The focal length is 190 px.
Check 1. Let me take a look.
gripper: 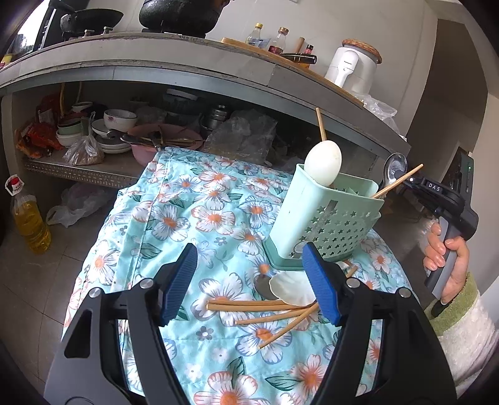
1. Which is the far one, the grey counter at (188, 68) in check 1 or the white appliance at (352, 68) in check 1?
The white appliance lies farther out.
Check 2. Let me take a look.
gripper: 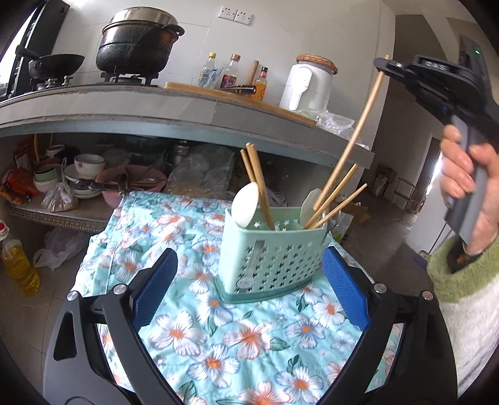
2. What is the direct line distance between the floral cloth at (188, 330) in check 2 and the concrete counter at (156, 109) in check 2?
They're about 41.6 cm apart.
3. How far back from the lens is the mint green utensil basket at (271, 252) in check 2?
Around 24.1 cm.
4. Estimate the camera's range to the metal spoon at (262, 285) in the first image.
The camera is 23.3 cm from the metal spoon at (262, 285) in the first image.
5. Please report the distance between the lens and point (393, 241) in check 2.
About 193.4 cm from the camera.
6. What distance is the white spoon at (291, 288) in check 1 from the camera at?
Somewhere near 24.5 cm.
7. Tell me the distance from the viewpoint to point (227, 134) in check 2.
The camera is 46.1 cm from point (227, 134) in check 2.
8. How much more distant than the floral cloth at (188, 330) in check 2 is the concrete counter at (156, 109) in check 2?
Estimated 14.6 cm.
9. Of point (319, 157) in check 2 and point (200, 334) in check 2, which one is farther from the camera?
Point (319, 157) in check 2 is deeper.
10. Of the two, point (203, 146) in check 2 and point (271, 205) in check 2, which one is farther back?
Point (271, 205) in check 2 is farther.
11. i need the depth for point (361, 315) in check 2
Its depth is about 6.2 cm.
